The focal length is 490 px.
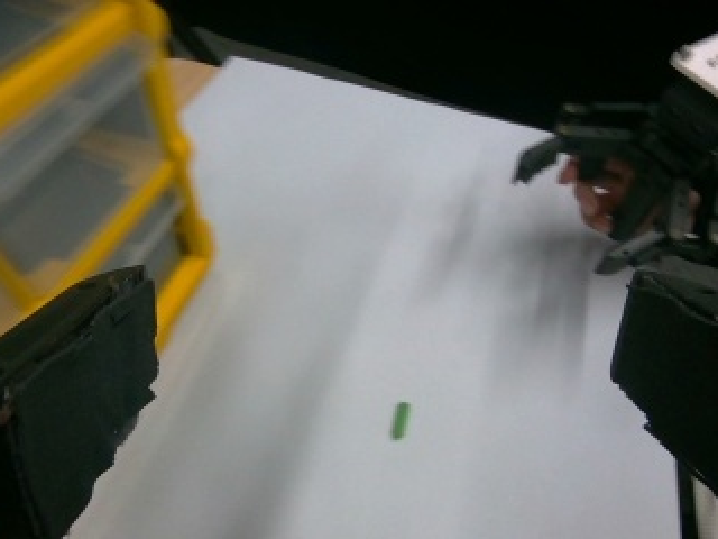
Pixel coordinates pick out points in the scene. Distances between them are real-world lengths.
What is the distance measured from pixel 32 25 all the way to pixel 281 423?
25.4 cm

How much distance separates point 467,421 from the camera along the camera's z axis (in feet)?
1.11

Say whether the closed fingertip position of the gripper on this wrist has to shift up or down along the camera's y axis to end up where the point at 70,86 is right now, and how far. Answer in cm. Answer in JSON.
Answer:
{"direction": "up", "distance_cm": 8.5}

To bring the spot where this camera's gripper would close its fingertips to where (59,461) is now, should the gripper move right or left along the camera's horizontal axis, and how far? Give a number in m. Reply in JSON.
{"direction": "left", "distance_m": 0.047}

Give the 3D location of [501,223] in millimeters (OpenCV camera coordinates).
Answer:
(131, -43, 456)

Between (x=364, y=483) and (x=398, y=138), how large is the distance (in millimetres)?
349

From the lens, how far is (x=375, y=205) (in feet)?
1.49

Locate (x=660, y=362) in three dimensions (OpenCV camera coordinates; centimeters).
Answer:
(4.7, 1.5, 7.8)

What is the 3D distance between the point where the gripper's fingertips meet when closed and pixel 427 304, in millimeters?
286

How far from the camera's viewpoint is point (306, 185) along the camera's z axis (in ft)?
1.51

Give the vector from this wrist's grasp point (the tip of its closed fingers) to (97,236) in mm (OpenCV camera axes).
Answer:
(-145, -24, 140)

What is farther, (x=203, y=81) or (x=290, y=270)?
(x=203, y=81)

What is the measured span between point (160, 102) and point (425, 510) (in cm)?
28.7

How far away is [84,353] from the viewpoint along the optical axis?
70mm

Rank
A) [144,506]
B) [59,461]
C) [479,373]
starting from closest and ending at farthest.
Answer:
[59,461] → [144,506] → [479,373]

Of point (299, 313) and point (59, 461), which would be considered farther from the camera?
point (299, 313)

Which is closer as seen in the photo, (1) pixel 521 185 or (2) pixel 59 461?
(2) pixel 59 461

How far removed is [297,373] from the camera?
345 millimetres

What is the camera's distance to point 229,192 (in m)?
0.45

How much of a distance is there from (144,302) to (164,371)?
274mm

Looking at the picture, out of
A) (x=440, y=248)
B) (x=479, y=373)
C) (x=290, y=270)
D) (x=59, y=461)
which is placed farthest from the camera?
(x=440, y=248)

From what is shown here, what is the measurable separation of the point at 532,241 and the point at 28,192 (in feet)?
1.27

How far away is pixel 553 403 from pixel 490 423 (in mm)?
51

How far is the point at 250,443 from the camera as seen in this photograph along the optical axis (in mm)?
313

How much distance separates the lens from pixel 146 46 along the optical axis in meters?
0.23

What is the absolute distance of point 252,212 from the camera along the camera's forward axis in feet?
1.43

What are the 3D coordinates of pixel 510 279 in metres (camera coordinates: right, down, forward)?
(0.128, 0.009, 0.417)
